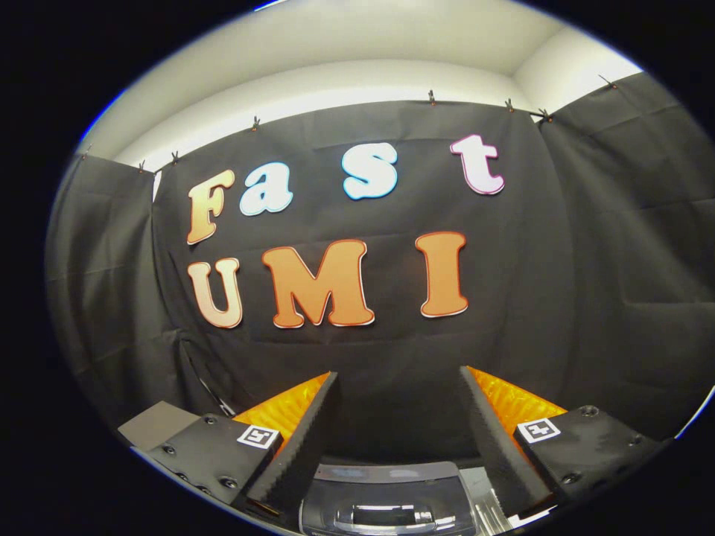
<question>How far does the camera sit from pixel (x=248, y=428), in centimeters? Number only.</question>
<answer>6.8</answer>
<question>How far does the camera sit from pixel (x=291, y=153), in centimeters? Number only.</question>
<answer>88.5</answer>
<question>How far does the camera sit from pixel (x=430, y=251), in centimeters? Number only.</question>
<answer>79.6</answer>
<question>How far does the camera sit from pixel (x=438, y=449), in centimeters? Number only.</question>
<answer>78.7</answer>
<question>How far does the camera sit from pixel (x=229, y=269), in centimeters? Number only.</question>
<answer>91.5</answer>
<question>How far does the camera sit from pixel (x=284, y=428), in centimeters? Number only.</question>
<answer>7.8</answer>
